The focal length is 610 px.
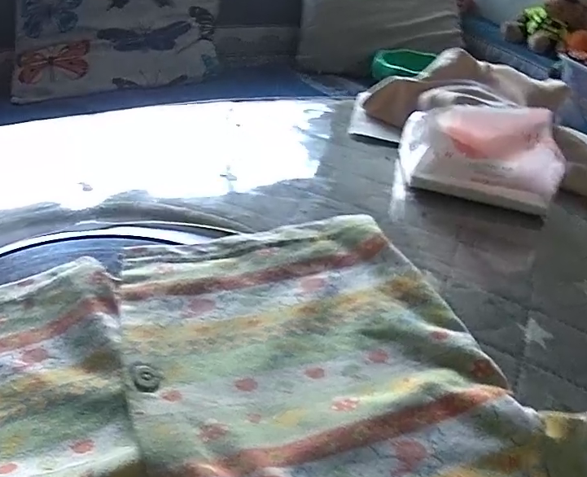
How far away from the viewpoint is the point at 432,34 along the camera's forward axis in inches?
78.37

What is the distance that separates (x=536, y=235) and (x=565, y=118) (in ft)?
4.685

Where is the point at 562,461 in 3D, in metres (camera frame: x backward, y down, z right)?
(-0.242, 0.094, 0.125)

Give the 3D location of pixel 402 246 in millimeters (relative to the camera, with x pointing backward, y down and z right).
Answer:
(-403, 4, 73)

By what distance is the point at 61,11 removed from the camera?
62.79 inches

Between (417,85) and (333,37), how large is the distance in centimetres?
138.8

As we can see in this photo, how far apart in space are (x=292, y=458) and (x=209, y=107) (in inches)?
16.86

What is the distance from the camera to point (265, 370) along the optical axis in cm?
28.3

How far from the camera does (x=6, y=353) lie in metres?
0.273

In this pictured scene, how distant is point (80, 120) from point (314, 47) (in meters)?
1.496

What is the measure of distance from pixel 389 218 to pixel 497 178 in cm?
10.2

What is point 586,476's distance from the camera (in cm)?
24.1

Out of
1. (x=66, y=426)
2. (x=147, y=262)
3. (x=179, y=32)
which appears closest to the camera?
(x=66, y=426)

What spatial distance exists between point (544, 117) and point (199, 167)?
10.79 inches

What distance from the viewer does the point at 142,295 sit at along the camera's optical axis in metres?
0.322

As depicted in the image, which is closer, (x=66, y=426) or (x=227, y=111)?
(x=66, y=426)

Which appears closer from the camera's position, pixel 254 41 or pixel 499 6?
pixel 254 41

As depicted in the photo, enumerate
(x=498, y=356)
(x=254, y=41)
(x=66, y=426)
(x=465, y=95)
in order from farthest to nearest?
(x=254, y=41) > (x=465, y=95) > (x=498, y=356) > (x=66, y=426)

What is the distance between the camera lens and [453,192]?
472 millimetres

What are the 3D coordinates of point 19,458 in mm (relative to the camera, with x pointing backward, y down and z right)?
(-221, 88, -114)

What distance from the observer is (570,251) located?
440mm

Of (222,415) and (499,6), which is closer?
(222,415)

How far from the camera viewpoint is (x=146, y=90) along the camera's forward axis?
1667 mm
